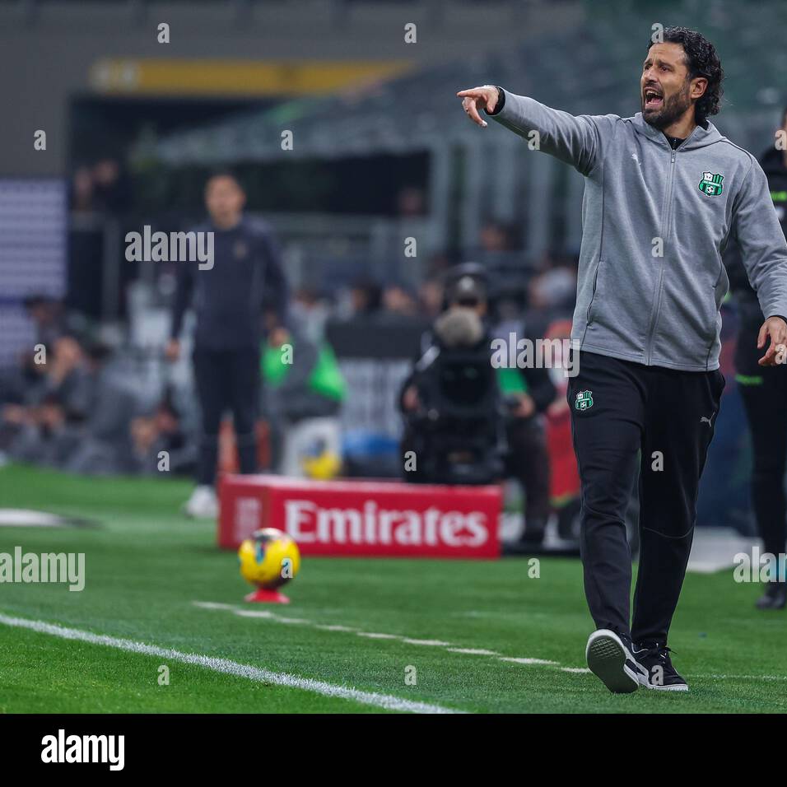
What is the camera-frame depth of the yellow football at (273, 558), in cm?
993.8
